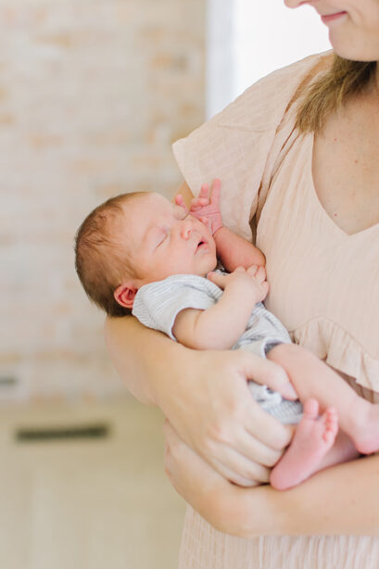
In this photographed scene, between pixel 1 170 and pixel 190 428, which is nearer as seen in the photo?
pixel 190 428

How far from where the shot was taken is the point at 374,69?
1.26 meters

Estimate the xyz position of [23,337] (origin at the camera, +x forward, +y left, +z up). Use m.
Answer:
(3.55, 0.63, -0.20)

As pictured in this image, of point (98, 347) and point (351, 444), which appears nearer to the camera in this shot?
point (351, 444)

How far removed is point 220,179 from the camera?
1434mm

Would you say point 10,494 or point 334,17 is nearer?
point 334,17

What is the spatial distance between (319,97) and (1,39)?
2219mm

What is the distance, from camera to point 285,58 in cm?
198

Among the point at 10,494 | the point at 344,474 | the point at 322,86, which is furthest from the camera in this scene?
the point at 10,494

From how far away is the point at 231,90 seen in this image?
246 centimetres

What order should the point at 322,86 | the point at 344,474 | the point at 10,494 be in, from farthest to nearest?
the point at 10,494 > the point at 322,86 > the point at 344,474

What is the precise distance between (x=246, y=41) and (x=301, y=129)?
3.42 ft

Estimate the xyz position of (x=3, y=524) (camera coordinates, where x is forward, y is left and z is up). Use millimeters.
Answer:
(2978, 591, -762)

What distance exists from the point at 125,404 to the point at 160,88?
1230 millimetres

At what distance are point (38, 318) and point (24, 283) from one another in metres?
0.15

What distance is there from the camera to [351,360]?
3.71ft

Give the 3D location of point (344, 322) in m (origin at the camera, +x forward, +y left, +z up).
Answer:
(1.14, -0.19, -0.05)

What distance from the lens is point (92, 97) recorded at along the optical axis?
3322 millimetres

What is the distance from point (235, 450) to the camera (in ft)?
3.71

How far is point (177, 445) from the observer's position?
1208mm

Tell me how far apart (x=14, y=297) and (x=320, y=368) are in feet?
8.22

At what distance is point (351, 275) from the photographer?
1141 mm

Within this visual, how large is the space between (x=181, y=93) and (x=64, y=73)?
426 millimetres
